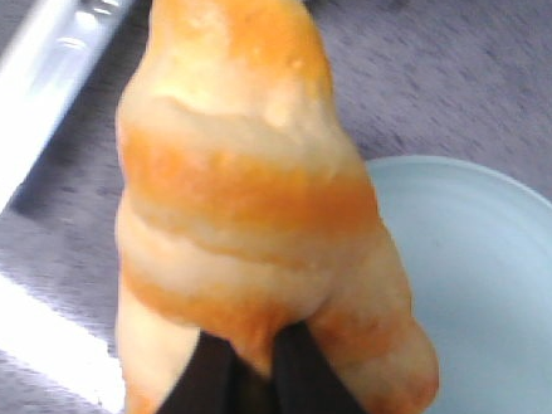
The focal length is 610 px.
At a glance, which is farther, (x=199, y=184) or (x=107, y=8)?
(x=107, y=8)

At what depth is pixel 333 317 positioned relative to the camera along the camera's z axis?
115mm

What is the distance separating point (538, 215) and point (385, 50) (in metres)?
0.114

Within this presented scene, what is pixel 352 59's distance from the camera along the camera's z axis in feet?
1.073

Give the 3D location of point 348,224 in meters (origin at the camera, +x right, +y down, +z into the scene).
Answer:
(0.014, 0.003, 0.115)

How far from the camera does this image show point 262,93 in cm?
11.0

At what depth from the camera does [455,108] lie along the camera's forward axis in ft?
1.083

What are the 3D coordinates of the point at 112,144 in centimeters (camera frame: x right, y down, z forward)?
(-8.2, -3.1, 30.5)

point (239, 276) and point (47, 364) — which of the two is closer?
point (239, 276)

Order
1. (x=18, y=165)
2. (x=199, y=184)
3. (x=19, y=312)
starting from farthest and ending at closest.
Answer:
1. (x=19, y=312)
2. (x=18, y=165)
3. (x=199, y=184)

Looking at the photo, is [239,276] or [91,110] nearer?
[239,276]

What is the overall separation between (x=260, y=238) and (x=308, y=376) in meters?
0.026

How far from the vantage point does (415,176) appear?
0.977 ft

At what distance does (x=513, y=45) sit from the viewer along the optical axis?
34.0 centimetres

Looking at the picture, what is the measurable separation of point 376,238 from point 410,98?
0.723 ft

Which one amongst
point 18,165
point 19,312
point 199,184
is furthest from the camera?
point 19,312

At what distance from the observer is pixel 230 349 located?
10.2 cm

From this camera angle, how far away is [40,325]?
28.9 centimetres

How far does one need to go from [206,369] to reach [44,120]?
8.21 inches

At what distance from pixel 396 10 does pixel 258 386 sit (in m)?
0.274

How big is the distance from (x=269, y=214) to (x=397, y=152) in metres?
0.227

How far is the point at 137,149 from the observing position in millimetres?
109

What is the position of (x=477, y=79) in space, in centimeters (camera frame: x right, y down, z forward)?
(10.8, -6.8, 33.4)
